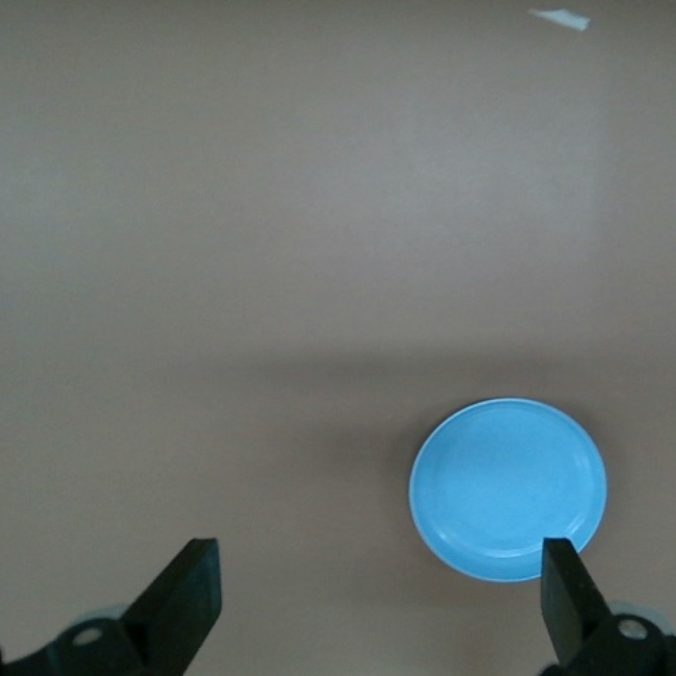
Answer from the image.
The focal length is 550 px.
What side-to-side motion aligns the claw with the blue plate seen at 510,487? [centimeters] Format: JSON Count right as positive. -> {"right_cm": 11}
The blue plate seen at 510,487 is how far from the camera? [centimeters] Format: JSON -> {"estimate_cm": 57}
